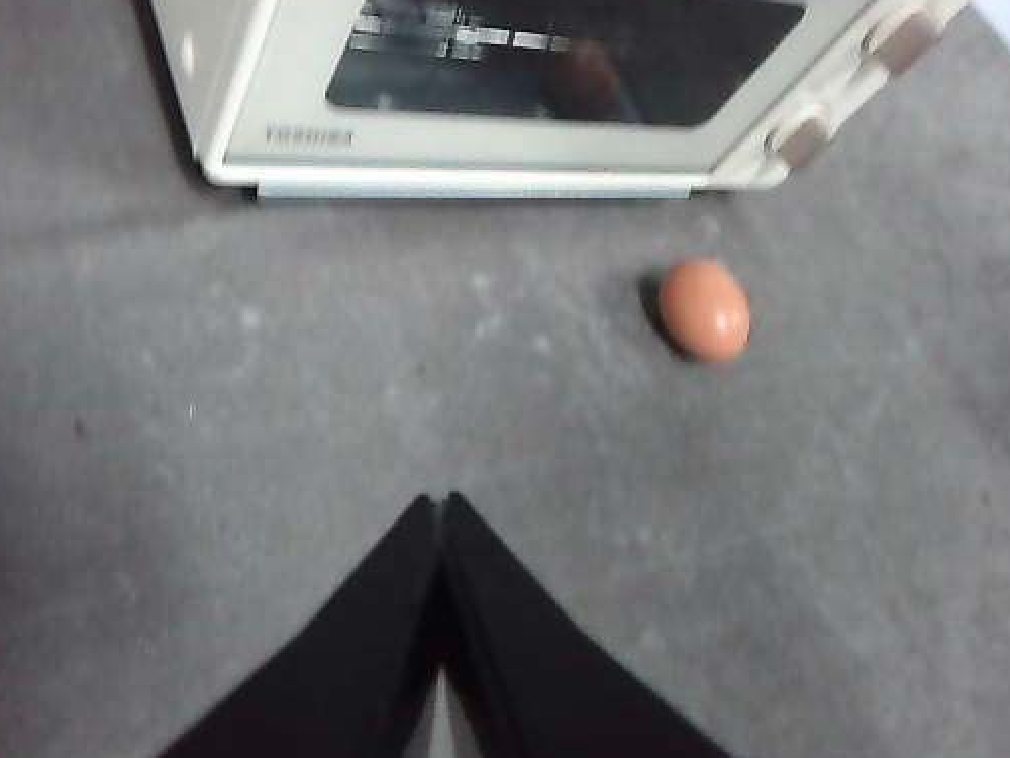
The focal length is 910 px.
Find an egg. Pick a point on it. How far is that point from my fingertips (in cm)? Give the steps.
Where the fingertips would meet: at (449, 519), depth ≈ 12.3 cm
Egg: at (703, 310), depth ≈ 48.2 cm
Forward = object depth - fingertip depth = 48.2 - 12.3 = 35.9 cm
Right of the fingertips ≈ 13.7 cm
Down from the fingertips ≈ -2.3 cm
Straight-line distance = √(forward² + right² + down²) = √(35.9² + 13.7² + (-2.3)²) = 38.5 cm
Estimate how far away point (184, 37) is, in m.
0.39
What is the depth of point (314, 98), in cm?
37.4
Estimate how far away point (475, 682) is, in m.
0.09
